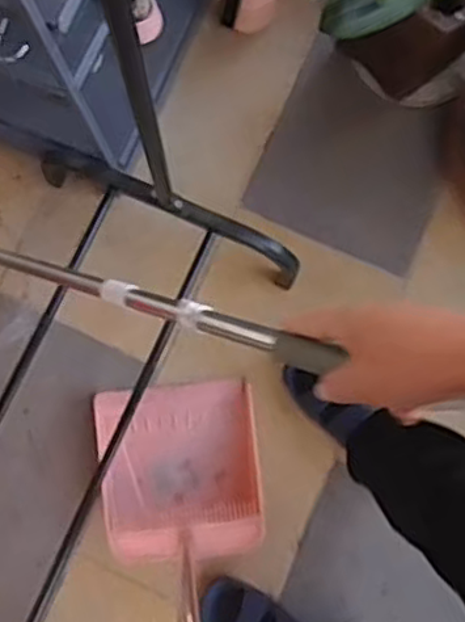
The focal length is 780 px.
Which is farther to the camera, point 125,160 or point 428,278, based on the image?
point 428,278

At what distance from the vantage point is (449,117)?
52.02 inches

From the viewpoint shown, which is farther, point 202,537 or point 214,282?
point 214,282

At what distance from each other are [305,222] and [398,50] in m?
0.303

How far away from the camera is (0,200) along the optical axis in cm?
126.6

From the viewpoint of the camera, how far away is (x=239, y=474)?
122.7cm

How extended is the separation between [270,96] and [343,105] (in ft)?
0.431

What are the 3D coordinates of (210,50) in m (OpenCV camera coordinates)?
(-0.036, -0.432, 1.272)

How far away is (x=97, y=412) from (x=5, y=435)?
0.144 m

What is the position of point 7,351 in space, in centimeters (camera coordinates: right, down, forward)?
(-35.1, 6.3, 121.2)

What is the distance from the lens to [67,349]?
1236 mm

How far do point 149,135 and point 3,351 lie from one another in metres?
0.517

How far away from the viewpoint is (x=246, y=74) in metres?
1.293

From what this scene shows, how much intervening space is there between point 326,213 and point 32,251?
1.596 feet

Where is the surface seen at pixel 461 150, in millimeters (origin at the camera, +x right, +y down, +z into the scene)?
(379, -267, 1320)

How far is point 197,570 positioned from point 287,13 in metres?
0.890

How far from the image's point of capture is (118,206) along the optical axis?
1233 millimetres

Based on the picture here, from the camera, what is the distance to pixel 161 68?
1.247 m

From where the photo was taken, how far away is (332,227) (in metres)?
1.284

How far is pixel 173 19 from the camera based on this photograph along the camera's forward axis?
48.72 inches
